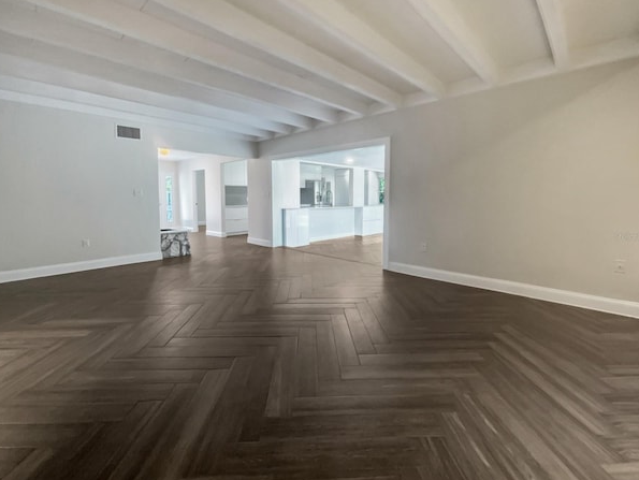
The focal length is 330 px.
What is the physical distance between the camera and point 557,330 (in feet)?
9.53

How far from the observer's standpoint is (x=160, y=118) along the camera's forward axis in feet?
18.9

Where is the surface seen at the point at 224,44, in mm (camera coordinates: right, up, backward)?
(-905, 1868, -3115)

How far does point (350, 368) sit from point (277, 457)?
0.86 metres

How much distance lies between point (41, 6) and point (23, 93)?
254cm

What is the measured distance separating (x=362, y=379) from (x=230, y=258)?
455 centimetres

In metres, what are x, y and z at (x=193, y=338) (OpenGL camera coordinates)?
(-1.02, -0.80, -2.65)

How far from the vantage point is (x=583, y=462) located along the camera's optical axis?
1.47 meters

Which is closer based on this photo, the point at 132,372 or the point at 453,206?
the point at 132,372

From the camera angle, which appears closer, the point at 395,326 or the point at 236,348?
the point at 236,348

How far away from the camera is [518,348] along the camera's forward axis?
8.36 ft

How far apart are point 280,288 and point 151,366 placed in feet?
6.78

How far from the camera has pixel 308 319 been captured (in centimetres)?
310

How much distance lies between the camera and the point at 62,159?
15.8 feet

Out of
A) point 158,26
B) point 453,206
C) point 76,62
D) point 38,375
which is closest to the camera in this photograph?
point 38,375

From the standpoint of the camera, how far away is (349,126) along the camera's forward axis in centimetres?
555

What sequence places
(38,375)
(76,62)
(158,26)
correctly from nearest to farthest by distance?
(38,375) < (158,26) < (76,62)

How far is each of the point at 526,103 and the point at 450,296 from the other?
2.34m

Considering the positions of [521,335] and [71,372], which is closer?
[71,372]

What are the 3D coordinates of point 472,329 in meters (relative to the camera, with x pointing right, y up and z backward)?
(1.32, -0.77, -2.91)

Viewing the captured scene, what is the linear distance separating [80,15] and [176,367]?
2631mm

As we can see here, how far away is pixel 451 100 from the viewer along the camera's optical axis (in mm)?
4340

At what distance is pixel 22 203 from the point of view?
14.7 ft
